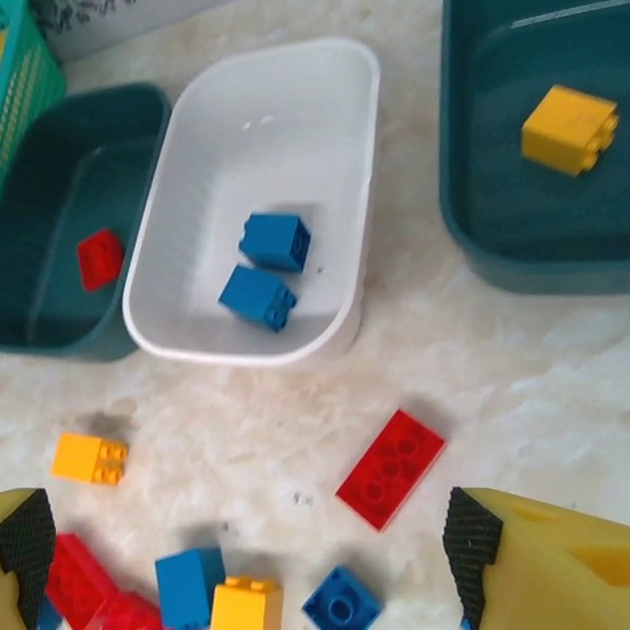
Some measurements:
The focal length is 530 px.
If I put my fingers on the right side of the flat red brick at column 392, row 468, from the camera's view, are they between the flat red brick at column 392, row 468 and the yellow brick at column 89, row 457? Answer: no
If the image gets a direction arrow showing which way the gripper must move to reach the flat red brick at column 392, row 468, does it point right or left? Answer: right
